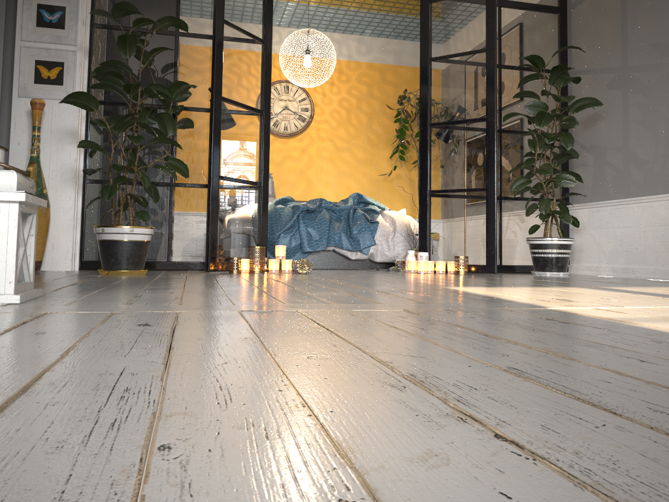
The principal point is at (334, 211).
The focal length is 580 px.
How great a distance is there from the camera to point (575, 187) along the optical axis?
5007 millimetres

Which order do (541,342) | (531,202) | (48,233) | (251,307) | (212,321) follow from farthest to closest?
1. (531,202)
2. (48,233)
3. (251,307)
4. (212,321)
5. (541,342)

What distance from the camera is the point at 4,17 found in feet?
13.9

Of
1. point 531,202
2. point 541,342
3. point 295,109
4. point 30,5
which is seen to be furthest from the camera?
point 295,109

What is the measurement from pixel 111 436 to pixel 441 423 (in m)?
0.31

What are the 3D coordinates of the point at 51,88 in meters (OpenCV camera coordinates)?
(-1.96, -0.85, 3.99)

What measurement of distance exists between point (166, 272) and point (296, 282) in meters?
1.38

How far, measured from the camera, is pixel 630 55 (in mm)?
4427

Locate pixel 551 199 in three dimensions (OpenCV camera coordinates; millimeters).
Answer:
(1894, -109, 5054)

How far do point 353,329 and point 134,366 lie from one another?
53 centimetres

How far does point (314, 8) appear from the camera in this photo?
22.0ft

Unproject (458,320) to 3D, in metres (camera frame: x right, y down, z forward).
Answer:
(0.31, 0.27, 1.43)

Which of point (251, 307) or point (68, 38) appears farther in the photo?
point (68, 38)

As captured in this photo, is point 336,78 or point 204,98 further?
point 336,78

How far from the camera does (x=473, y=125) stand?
180 inches

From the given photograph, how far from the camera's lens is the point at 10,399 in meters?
0.64

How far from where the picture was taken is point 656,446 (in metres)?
0.51

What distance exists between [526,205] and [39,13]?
12.9 ft

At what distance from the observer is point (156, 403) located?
635 mm

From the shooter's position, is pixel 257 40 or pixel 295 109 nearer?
pixel 257 40

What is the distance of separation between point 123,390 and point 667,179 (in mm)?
4250

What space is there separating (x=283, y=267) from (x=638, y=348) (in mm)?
3163

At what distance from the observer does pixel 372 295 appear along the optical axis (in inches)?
87.6
